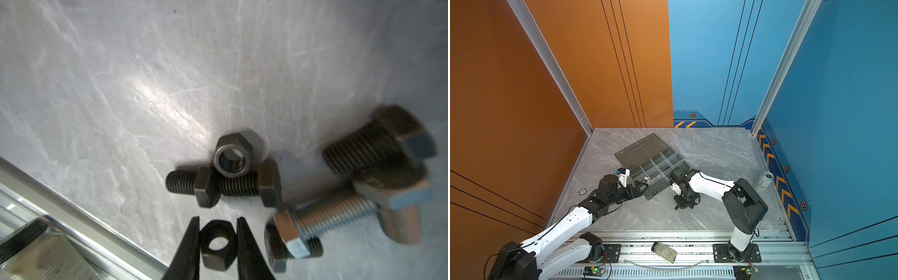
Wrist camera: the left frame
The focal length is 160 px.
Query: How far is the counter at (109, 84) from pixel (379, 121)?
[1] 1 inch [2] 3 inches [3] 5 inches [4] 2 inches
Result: [3]
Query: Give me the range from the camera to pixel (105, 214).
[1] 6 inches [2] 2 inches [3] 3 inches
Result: [1]
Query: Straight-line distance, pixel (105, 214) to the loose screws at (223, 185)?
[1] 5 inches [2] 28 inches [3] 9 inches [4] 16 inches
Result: [1]
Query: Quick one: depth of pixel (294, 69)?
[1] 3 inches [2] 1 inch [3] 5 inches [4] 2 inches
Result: [1]
